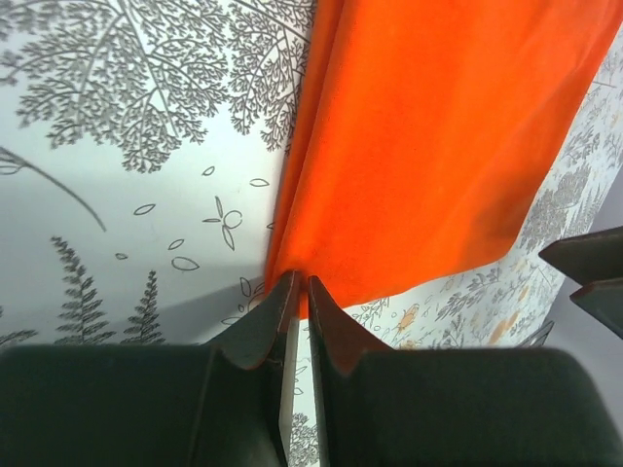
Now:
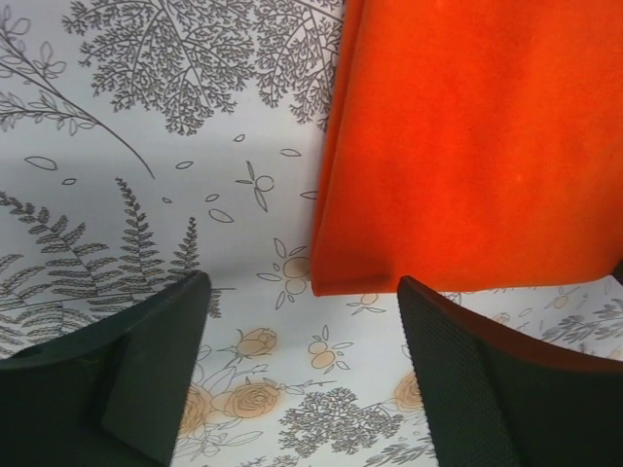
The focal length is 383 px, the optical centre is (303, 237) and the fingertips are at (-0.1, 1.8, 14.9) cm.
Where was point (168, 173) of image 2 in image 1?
[124, 222]
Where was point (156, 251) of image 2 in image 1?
[105, 322]
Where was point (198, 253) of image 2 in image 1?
[157, 313]
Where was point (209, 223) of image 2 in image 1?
[172, 274]
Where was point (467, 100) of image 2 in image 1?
[411, 123]
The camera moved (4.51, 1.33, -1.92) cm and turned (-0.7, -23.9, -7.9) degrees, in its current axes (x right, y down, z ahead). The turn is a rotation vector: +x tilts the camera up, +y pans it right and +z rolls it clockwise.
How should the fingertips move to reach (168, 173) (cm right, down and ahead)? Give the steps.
Same point in image 1: (124, 222)
Lens distortion: small
Without the rotation = (124, 222) rotated by (0.7, 23.9, 7.9) degrees = (298, 207)
Disparity in x = 298 - 168 = 130 px
Pixels from centre = 298 - 303 = -5 px
Depth = (focal length * move right - pixels from centre * move ahead) / disparity = (383 * 4.51 - (-5) * (-1.92)) / 130 = (1727.33 - 9.6) / 130 = 1717.73 / 130 = 13.2 cm
Right of the camera = (x - centre x) * depth / focal length = (168 - 303) * 13.2 / 383 = -4.7 cm
Down from the camera = (y - centre y) * depth / focal length = (173 - 237) * 13.2 / 383 = -2.2 cm
From the fingertips = (right, down, depth) - fingertips = (-4.7, -2.2, 13.2) - (-0.1, 1.8, 14.9) = (-4.6, -4.0, -1.7) cm
Would closing now pinch that exact spot? no
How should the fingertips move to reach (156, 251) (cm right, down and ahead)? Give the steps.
Same point in image 1: (105, 322)
Lens distortion: small
Without the rotation = (105, 322) rotated by (0.7, 23.9, 7.9) degrees = (272, 293)
Disparity in x = 272 - 156 = 116 px
Pixels from centre = 272 - 303 = -31 px
Depth = (focal length * move right - pixels from centre * move ahead) / disparity = (383 * 4.51 - (-31) * (-1.92)) / 116 = (1727.33 - 59.52) / 116 = 1667.81 / 116 = 14.4 cm
Right of the camera = (x - centre x) * depth / focal length = (156 - 303) * 14.4 / 383 = -5.5 cm
Down from the camera = (y - centre y) * depth / focal length = (251 - 237) * 14.4 / 383 = 0.5 cm
From the fingertips = (right, down, depth) - fingertips = (-5.5, 0.5, 14.4) - (-0.1, 1.8, 14.9) = (-5.4, -1.3, -0.5) cm
Would closing now pinch that exact spot? no
